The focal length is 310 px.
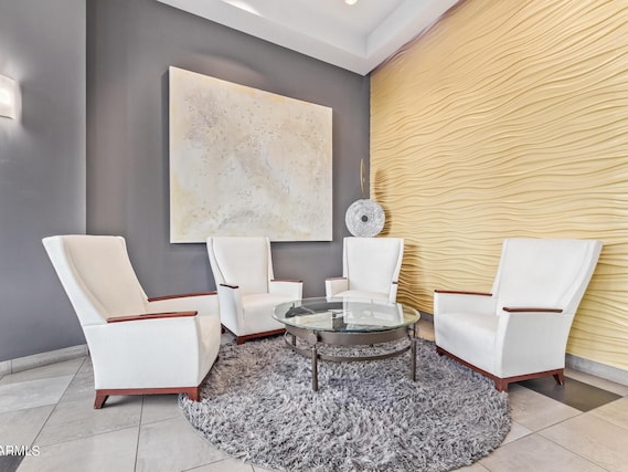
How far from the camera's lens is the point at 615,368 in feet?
7.16

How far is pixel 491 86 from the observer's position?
302 cm

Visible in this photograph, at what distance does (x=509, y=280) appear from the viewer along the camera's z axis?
2522mm

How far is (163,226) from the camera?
3185 millimetres

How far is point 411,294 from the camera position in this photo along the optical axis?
4001 millimetres

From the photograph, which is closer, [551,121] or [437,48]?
[551,121]

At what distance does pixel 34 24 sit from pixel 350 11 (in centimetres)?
303

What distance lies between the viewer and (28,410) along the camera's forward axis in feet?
5.95

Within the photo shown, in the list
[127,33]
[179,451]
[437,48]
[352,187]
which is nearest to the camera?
[179,451]

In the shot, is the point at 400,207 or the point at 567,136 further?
the point at 400,207

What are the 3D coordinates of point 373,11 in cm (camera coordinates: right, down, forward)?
(70, -263, 366)

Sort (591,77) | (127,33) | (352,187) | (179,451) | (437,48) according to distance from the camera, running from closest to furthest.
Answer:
(179,451) < (591,77) < (127,33) < (437,48) < (352,187)

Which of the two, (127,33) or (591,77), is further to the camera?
(127,33)

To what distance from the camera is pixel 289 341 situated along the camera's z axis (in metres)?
2.53

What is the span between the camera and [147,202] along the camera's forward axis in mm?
3095

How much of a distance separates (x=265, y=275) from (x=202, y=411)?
178 centimetres

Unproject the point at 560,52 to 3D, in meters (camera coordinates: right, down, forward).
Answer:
(1.98, -1.48, 2.50)

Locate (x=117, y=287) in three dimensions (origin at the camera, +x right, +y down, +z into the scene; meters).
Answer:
(-1.36, 0.36, 2.17)

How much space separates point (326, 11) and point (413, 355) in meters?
3.78

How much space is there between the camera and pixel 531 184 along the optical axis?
2.70 m

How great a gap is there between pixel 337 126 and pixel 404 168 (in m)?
1.13

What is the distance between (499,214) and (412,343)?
5.47 ft

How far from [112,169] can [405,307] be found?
2910 millimetres
